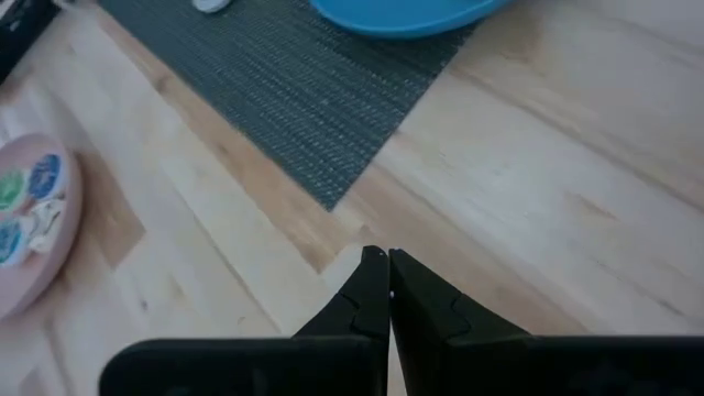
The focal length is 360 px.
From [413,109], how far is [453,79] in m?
0.031

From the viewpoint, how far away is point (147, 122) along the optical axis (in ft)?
1.088

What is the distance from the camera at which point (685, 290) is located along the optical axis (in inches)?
6.19

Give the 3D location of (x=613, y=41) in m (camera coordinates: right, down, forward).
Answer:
(0.146, -0.089, 0.197)

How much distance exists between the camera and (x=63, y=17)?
45.6cm

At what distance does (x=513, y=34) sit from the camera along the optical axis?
0.721 feet

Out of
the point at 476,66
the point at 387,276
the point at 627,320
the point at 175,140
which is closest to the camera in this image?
the point at 387,276

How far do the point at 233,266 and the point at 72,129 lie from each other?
0.916 feet

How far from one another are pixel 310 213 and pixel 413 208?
6.9 centimetres

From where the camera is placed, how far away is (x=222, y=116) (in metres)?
0.297

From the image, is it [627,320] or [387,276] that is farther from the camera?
[627,320]

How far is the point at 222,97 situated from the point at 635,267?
30.4 cm

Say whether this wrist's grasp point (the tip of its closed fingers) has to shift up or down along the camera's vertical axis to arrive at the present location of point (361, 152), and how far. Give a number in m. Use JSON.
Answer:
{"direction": "up", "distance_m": 0.051}

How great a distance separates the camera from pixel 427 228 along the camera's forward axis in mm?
207

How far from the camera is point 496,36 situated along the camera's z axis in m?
0.224

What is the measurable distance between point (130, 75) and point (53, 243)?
18.0cm

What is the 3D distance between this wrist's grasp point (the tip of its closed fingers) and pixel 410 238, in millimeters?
103

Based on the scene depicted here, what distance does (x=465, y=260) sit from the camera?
19.5 centimetres

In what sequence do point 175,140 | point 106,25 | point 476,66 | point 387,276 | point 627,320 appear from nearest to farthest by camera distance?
point 387,276 → point 627,320 → point 476,66 → point 175,140 → point 106,25

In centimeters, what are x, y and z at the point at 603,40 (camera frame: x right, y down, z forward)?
(14.2, -9.1, 19.9)

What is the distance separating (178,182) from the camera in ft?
0.967

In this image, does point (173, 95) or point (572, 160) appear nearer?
point (572, 160)

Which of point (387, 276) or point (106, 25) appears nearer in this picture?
point (387, 276)

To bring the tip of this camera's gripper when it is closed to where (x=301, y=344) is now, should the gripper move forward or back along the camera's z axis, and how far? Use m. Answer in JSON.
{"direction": "back", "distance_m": 0.074}

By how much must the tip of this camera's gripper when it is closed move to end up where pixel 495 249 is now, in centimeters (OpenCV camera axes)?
(6.7, 0.7, 8.2)

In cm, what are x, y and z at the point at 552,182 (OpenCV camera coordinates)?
(10.7, -1.0, 18.9)

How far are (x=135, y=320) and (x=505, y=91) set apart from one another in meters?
0.307
